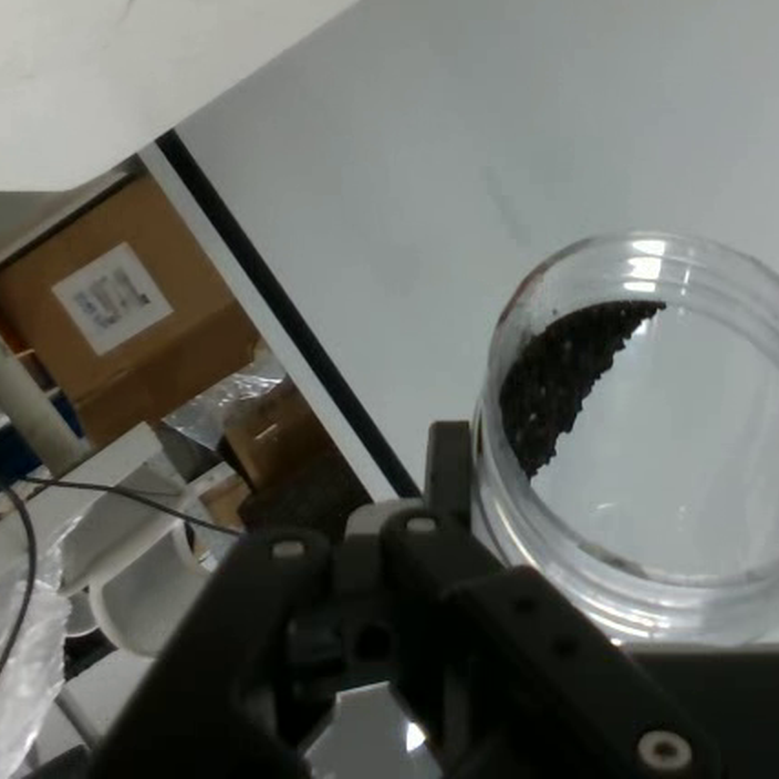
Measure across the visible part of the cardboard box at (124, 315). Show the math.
True size ≈ 23.8 cm
Edge pixels: (64, 226), (182, 402)
Size in the image = √((182 - 64)² + (402 - 226)²) = 212 px
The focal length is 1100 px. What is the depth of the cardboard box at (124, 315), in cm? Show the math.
Depth = focal length × true size / size in the image = 1100 × 23.8 / 212 = 123.5 cm
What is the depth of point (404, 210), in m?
1.068
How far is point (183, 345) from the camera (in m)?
1.258
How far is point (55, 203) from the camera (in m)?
1.150
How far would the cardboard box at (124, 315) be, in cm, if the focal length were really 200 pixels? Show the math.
Depth = focal length × true size / size in the image = 200 × 23.8 / 212 = 22.5 cm
